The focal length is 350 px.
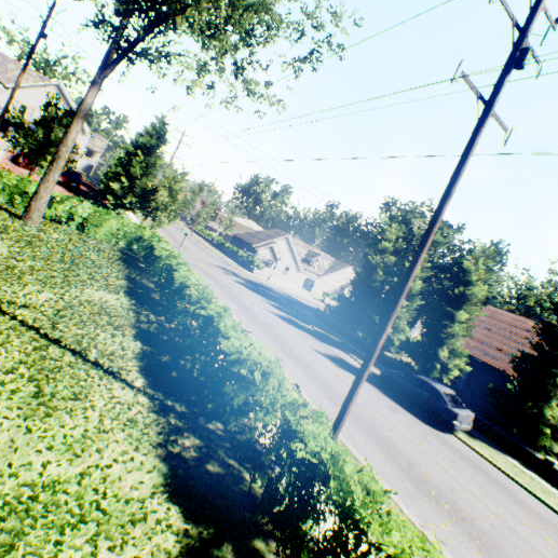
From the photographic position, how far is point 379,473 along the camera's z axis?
31.1 ft

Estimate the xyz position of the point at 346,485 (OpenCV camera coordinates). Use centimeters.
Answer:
(95, 283, 483)

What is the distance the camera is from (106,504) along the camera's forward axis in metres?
5.16

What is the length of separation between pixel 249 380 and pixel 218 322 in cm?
201

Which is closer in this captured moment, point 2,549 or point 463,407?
point 2,549

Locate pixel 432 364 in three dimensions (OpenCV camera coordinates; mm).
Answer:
(10349, 5711, 22896)

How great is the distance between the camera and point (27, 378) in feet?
22.8

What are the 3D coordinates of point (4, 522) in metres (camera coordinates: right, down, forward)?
(-3.21, 2.86, 4.39)

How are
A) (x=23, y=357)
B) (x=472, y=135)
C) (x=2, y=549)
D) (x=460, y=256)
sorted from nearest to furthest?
(x=2, y=549), (x=472, y=135), (x=23, y=357), (x=460, y=256)

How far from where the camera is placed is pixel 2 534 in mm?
4256

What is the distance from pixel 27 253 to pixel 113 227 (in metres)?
9.26

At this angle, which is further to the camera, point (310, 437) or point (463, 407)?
point (463, 407)

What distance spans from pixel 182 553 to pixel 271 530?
1.67 metres

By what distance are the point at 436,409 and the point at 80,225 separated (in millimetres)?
22931

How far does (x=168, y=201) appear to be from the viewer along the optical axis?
2665cm

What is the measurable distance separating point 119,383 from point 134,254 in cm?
1691

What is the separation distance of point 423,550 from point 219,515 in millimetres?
3167

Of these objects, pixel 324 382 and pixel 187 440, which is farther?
pixel 324 382

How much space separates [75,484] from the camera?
5.26 metres

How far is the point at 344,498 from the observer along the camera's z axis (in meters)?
4.79

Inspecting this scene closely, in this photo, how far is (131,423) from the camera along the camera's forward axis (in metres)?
6.94

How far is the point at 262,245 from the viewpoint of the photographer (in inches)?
2198

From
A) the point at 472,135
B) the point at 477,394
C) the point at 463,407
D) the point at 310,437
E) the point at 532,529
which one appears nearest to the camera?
the point at 310,437
